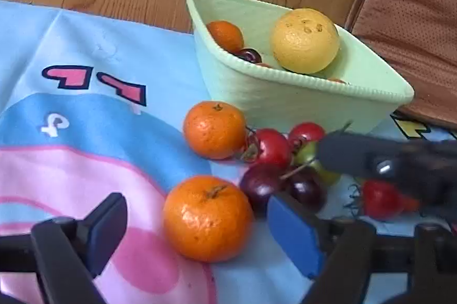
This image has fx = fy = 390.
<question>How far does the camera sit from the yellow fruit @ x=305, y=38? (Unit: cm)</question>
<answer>33.7 cm.</answer>
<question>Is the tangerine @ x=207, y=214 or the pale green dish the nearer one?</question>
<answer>The tangerine.</answer>
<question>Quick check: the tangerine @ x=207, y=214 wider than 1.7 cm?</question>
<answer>Yes.</answer>
